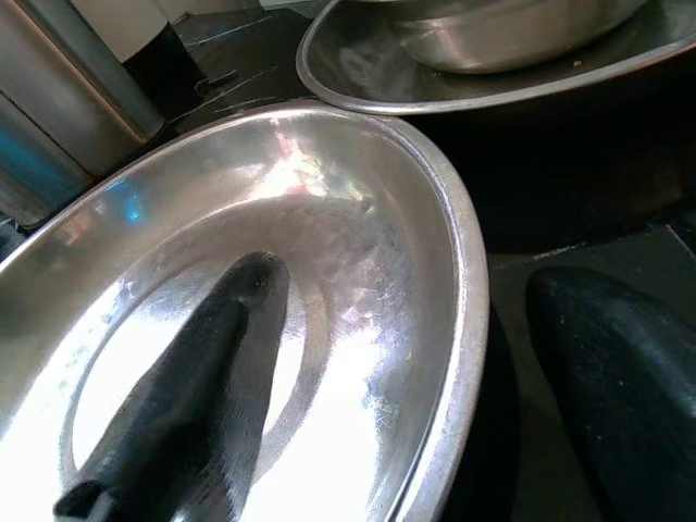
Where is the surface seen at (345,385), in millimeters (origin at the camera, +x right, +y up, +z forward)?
(-1, -36, 118)

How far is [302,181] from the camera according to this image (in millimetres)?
170

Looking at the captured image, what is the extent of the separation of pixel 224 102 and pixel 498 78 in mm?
193

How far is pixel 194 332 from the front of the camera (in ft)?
0.223

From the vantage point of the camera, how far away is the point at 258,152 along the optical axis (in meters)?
0.178

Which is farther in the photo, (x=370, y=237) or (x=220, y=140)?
(x=220, y=140)

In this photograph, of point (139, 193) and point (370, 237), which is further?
point (139, 193)

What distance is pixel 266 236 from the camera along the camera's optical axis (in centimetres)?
17.1

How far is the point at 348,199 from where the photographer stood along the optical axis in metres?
0.155

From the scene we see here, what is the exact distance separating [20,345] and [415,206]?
16.8 cm

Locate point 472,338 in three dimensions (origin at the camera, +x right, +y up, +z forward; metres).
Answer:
(0.022, -0.015, 0.078)

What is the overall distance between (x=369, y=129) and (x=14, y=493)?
163mm

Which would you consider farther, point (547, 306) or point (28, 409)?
point (28, 409)

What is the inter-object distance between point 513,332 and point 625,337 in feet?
0.134

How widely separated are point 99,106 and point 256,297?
0.767ft

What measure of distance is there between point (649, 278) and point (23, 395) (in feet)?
0.702

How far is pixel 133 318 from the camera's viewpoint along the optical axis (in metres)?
0.181

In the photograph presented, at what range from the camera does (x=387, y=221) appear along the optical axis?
138 mm

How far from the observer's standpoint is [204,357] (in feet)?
0.208

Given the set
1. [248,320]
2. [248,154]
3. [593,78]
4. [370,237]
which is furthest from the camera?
[248,154]

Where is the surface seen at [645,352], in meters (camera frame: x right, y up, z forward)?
(0.044, -0.015, 0.063)

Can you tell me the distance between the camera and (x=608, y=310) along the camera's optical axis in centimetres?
7.1

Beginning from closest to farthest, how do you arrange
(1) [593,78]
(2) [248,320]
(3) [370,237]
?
1. (2) [248,320]
2. (1) [593,78]
3. (3) [370,237]
